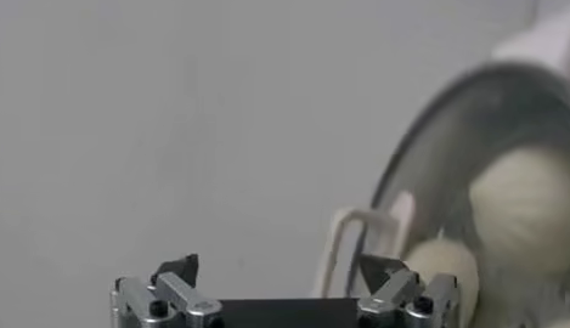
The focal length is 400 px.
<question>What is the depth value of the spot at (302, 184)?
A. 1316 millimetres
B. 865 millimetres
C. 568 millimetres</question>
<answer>C.</answer>
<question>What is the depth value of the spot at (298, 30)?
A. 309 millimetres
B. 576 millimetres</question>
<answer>B.</answer>
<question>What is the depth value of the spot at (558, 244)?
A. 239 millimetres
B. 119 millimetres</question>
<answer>A.</answer>
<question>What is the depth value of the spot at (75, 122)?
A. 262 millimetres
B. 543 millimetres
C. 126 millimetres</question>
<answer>B.</answer>
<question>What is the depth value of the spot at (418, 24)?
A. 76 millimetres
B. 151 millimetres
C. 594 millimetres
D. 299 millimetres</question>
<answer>C.</answer>
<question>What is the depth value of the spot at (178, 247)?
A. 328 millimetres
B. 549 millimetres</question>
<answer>B.</answer>
